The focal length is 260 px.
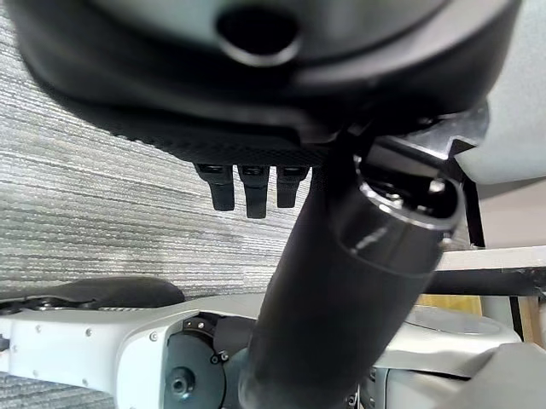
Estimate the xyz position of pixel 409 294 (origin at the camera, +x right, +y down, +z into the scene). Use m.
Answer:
(0.028, 0.018, 0.059)

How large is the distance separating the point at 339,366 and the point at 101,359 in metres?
0.15

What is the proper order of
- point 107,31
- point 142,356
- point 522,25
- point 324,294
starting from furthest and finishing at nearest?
point 522,25, point 142,356, point 324,294, point 107,31

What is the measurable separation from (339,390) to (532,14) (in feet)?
1.76

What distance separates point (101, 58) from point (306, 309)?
0.07 m

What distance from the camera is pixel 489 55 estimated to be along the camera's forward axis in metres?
0.04

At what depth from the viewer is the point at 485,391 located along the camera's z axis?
8.9 cm

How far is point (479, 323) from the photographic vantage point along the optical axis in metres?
0.13

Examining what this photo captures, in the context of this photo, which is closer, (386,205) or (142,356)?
(386,205)

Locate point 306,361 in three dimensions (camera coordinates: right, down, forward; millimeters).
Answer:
(6, 41, 73)

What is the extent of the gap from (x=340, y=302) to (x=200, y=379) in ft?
0.41

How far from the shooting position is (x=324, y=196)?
0.06 m

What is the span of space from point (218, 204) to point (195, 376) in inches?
4.03

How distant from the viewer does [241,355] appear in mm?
146

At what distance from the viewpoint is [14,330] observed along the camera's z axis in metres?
0.15

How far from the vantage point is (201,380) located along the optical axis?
5.71 inches

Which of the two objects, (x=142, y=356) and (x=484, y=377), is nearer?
(x=484, y=377)

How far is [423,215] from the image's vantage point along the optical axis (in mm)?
56

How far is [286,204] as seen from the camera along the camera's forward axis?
16.6cm

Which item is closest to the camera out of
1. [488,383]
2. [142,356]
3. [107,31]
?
[107,31]

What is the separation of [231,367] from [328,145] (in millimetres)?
140

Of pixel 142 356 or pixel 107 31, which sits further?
pixel 142 356

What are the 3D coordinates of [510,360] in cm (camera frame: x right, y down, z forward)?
(8.9, 5.7, 10.0)
